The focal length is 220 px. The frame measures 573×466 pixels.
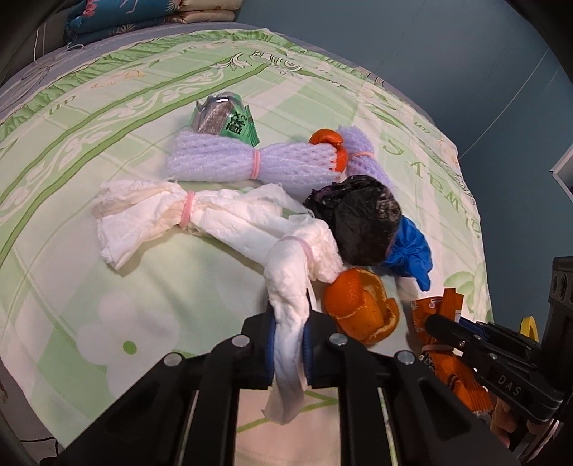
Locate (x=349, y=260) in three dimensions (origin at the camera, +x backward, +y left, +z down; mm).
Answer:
(-154, -45, 12)

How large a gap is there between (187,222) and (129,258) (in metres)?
0.049

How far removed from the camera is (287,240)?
0.354 ft

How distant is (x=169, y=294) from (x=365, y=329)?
0.130 meters

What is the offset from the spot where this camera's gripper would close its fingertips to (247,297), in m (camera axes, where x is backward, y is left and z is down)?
(-0.009, 0.025, 0.000)

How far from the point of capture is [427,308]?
0.155 meters

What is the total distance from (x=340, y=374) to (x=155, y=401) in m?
0.060

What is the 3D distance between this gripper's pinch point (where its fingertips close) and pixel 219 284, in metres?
0.045

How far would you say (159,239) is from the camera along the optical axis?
13.7cm

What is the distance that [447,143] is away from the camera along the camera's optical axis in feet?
1.832

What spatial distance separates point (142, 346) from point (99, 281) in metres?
0.053

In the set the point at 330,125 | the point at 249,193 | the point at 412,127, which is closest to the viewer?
the point at 249,193

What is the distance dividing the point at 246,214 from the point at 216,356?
10.0cm

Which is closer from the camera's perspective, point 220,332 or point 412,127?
point 220,332

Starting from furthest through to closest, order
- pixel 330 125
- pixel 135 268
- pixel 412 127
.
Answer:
pixel 412 127, pixel 330 125, pixel 135 268

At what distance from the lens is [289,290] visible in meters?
0.089

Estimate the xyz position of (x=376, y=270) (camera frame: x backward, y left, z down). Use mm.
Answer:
(-193, -84, 25)

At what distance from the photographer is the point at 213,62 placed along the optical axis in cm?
34.2

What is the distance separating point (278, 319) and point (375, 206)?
0.299 feet

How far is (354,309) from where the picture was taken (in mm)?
133

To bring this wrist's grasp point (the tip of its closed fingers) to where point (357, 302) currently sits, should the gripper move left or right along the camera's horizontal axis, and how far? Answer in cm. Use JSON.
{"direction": "right", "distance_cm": 4.6}

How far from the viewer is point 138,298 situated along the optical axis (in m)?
0.113

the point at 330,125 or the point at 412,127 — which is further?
the point at 412,127

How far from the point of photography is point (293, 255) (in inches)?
3.81

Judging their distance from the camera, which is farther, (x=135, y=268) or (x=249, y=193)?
(x=249, y=193)

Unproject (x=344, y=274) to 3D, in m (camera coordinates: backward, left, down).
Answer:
(-0.146, -0.040, 0.021)

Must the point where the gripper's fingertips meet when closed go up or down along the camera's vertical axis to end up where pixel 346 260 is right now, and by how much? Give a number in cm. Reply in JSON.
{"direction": "up", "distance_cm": 2.3}
